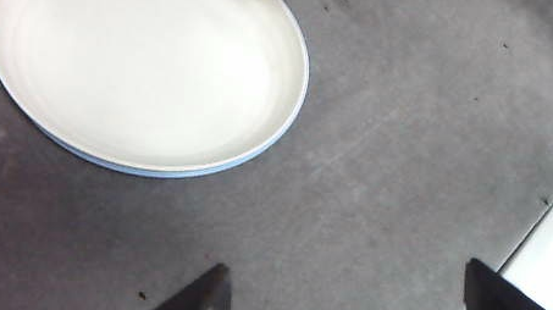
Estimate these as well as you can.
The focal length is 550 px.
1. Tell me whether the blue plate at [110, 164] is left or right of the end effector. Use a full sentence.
To grasp the blue plate at [110, 164], the jaws have to slide left.
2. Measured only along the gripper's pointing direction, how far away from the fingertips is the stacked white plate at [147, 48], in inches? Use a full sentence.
Along the gripper's pointing direction, the stacked white plate at [147, 48] lies ahead of the fingertips by 11.6 in.
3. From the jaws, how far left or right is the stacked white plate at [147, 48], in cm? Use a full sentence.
The sideways correction needed to align the end effector with the stacked white plate at [147, 48] is 14.7 cm to the left.
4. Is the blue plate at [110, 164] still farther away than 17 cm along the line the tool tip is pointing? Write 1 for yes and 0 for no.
1
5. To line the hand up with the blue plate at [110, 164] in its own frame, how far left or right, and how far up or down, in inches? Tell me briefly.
Shift 5.9 in to the left and 2.4 in down.
